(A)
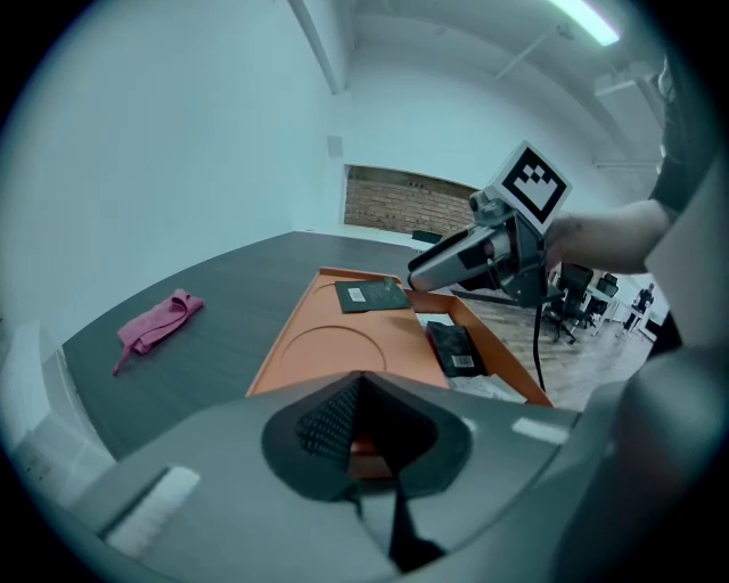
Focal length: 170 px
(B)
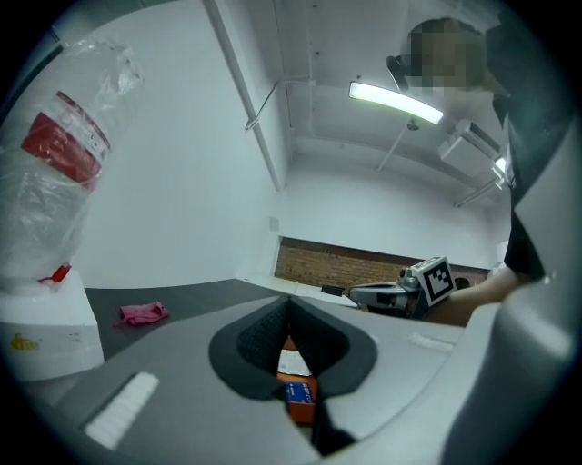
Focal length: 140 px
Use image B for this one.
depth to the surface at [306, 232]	200.7 cm.
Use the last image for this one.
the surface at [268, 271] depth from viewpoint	187.6 cm.
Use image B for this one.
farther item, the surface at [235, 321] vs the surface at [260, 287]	The surface at [260, 287].
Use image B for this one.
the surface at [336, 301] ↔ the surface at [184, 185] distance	145.1 cm.
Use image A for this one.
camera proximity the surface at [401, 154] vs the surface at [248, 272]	The surface at [248, 272].
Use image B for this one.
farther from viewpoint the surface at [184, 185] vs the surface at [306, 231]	The surface at [306, 231].
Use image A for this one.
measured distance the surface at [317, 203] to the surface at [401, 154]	94.9 cm.
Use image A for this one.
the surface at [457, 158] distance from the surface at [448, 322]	190.7 cm.
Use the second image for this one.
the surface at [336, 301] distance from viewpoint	116.8 cm.
